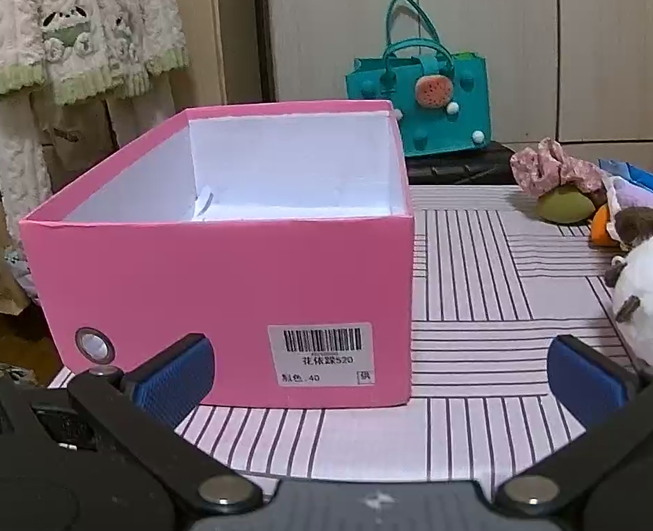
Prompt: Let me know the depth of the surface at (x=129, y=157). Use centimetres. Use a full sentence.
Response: The surface at (x=129, y=157) lies at roughly 37.5 cm from the camera.

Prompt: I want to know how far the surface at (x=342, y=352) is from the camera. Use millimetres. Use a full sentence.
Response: The surface at (x=342, y=352) appears at a camera distance of 254 mm.

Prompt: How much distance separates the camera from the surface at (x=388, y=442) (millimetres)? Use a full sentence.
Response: In camera coordinates, the surface at (x=388, y=442) has a depth of 247 mm.

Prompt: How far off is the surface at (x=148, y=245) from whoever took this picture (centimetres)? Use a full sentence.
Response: The surface at (x=148, y=245) is at a depth of 23.3 cm.

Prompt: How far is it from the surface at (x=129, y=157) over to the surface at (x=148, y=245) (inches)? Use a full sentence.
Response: A straight line from the surface at (x=129, y=157) to the surface at (x=148, y=245) would be 6.8 in long.

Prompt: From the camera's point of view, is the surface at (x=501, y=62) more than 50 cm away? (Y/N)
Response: Y

